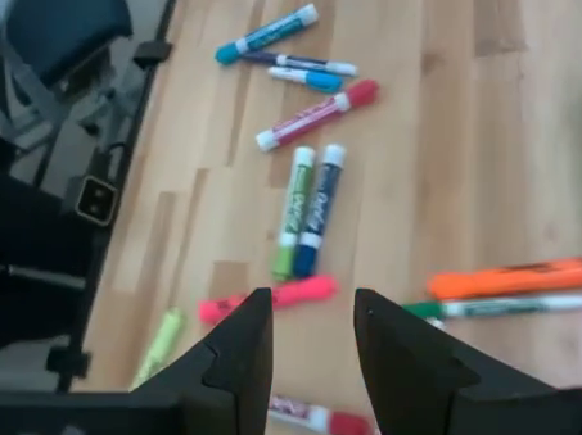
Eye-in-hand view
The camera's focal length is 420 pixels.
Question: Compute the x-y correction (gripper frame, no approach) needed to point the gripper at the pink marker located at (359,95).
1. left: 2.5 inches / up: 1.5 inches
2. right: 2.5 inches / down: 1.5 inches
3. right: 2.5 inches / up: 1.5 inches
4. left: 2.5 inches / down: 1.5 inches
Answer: 3

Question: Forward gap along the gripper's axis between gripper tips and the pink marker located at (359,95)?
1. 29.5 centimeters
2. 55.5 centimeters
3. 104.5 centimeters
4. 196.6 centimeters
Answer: 1

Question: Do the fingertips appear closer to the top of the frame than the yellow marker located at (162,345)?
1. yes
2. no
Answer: 1

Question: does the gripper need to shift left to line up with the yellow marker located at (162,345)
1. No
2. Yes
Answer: 2

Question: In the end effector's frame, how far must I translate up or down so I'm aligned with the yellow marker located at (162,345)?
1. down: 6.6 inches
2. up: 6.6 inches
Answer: 1

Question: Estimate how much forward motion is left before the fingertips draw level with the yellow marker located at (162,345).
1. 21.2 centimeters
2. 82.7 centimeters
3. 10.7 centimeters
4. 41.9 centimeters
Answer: 1

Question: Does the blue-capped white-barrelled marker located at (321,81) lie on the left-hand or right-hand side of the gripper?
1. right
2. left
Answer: 1

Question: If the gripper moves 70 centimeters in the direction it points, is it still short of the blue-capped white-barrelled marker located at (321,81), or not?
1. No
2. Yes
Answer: 1

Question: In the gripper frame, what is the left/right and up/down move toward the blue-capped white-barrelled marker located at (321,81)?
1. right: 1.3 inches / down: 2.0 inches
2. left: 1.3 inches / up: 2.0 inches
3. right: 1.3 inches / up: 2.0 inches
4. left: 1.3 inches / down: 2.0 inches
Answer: 3

